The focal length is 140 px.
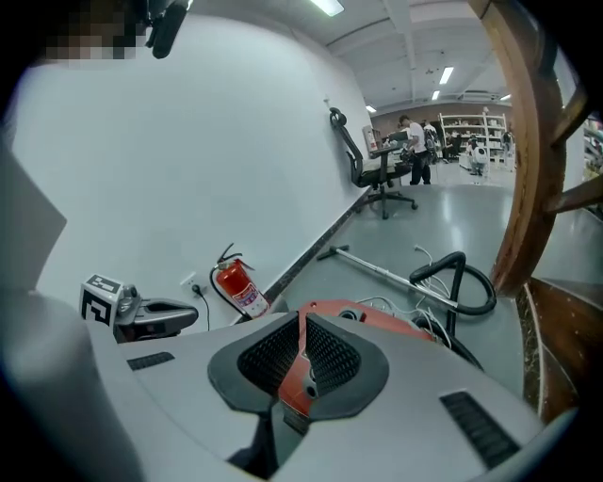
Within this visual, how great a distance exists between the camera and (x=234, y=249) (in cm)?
67.0

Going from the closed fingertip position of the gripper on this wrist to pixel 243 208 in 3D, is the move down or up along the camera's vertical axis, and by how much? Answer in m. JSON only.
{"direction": "up", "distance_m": 0.224}

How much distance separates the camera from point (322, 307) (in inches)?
9.94

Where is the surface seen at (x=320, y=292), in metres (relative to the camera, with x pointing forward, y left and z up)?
(0.810, -0.099, -0.300)

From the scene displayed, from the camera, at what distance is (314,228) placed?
1120 mm

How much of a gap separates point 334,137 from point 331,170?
397mm

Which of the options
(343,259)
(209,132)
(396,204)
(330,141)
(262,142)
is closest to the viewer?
(209,132)

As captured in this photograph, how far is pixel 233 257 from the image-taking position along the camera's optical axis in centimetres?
59.3

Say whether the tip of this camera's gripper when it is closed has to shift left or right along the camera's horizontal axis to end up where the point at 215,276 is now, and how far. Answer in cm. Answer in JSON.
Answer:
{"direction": "left", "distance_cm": 39.2}

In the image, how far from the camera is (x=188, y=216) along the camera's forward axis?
1.645 ft

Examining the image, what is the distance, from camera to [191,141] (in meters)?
0.452

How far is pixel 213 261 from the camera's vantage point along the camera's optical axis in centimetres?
59.6

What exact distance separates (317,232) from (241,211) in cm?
65.1

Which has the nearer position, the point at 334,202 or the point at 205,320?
the point at 205,320

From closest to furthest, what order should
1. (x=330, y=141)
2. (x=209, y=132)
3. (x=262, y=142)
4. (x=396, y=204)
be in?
1. (x=209, y=132)
2. (x=262, y=142)
3. (x=330, y=141)
4. (x=396, y=204)

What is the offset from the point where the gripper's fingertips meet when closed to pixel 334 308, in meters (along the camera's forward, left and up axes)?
(0.139, -0.064, -0.071)

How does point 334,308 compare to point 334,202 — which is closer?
point 334,308

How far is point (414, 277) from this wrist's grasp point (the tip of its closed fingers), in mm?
644

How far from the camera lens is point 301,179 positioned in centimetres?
97.9

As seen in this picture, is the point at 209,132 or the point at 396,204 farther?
the point at 396,204

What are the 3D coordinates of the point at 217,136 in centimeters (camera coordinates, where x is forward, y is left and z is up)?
(52.9, 41.9, 50.6)

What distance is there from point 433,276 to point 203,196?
120.0 centimetres

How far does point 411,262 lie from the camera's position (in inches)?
29.51

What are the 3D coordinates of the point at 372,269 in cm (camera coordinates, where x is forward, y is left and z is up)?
(74.0, -38.3, -15.7)

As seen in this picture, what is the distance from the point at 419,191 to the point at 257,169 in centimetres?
200.5

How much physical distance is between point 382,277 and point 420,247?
39.8cm

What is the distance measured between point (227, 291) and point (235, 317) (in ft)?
0.740
